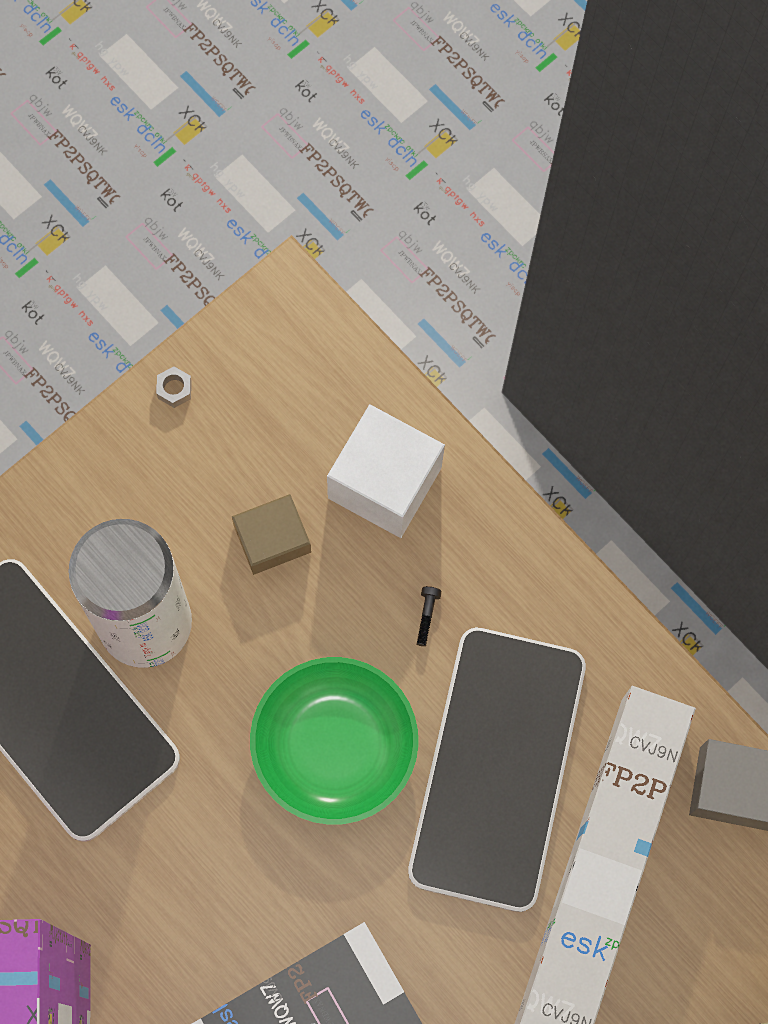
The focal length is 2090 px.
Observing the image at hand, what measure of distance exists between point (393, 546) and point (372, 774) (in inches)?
5.20

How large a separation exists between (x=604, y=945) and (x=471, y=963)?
0.08 m

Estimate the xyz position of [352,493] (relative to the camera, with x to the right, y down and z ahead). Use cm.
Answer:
(-1.8, -1.0, 116.3)

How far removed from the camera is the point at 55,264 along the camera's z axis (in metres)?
2.14

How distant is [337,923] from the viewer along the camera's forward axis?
3.745 ft

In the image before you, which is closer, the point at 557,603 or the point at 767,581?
the point at 557,603

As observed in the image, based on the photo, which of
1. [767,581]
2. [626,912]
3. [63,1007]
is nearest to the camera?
[63,1007]

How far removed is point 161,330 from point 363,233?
23.1cm

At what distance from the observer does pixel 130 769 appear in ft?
3.79

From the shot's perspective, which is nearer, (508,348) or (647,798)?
(647,798)

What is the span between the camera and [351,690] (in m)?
1.17

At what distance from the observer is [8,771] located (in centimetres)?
116.1

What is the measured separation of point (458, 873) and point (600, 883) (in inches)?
3.25

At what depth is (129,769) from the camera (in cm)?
115.4

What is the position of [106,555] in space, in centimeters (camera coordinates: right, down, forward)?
(-14.0, 2.2, 105.6)

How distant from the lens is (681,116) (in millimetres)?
1350

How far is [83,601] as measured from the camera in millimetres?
1052
